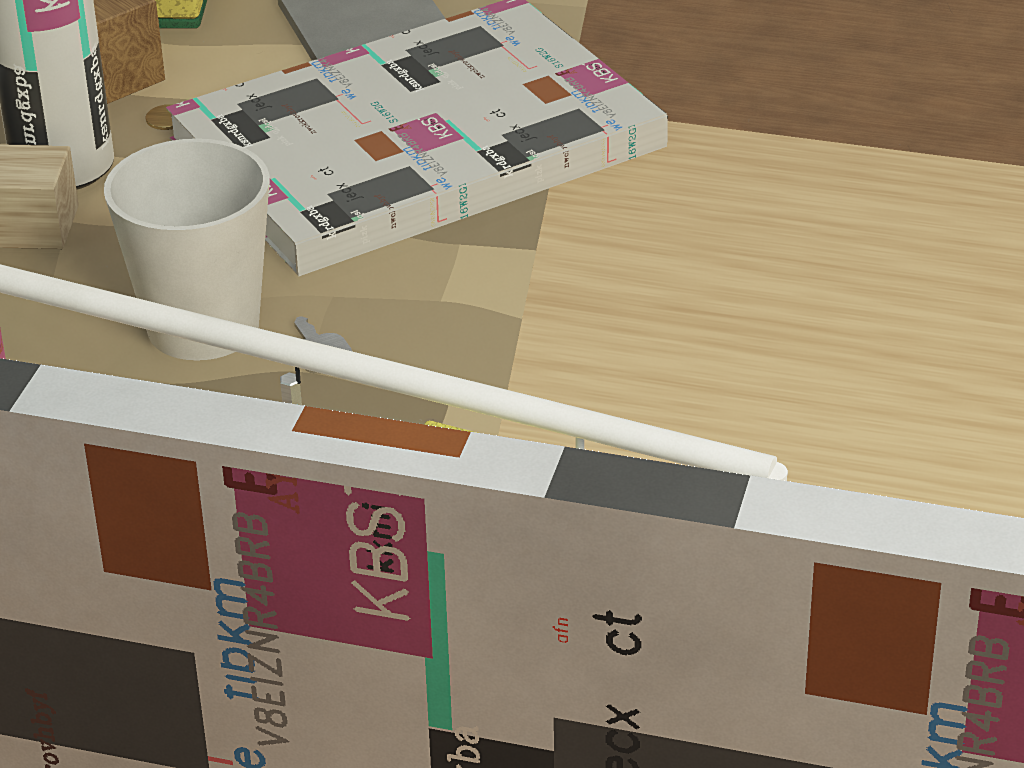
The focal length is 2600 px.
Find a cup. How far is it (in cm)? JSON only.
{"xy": [193, 254], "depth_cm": 116.0}
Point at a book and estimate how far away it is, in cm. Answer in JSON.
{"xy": [424, 129], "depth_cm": 132.5}
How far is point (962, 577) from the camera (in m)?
0.60
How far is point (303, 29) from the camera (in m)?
1.43
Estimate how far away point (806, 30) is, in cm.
271.3
